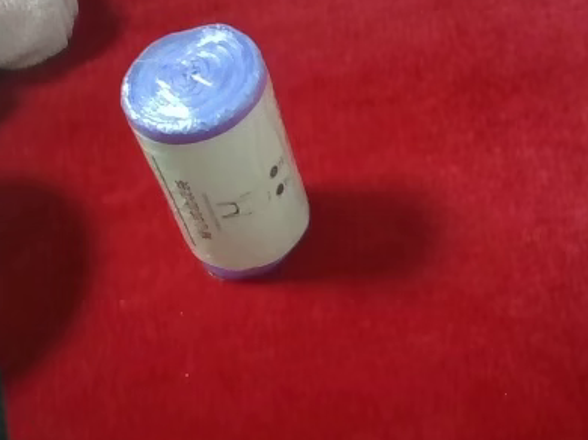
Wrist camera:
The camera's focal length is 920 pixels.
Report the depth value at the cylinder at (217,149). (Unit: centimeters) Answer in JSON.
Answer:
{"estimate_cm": 38.5}
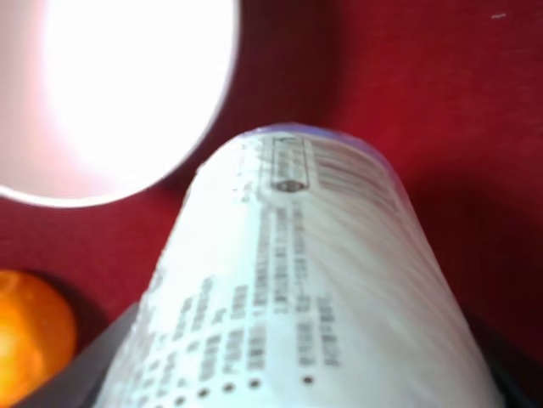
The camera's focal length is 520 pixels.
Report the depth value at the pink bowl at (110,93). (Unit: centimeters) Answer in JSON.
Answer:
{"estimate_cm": 25.9}
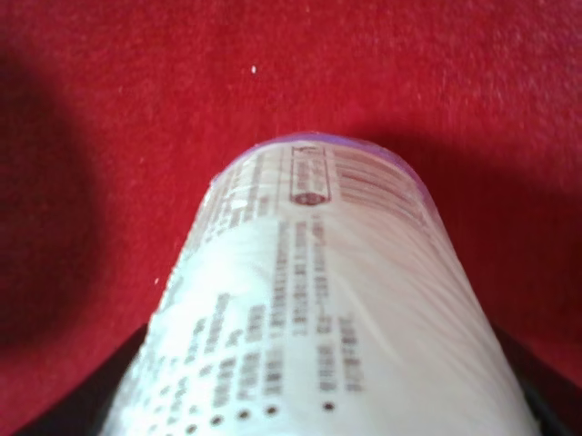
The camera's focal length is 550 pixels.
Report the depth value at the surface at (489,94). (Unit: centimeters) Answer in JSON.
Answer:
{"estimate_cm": 16.6}
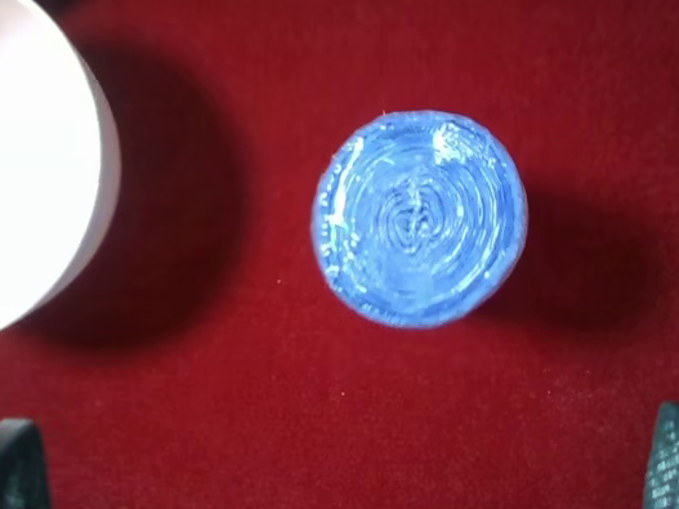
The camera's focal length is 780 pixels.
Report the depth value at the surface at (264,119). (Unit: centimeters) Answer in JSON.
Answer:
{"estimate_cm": 35.0}
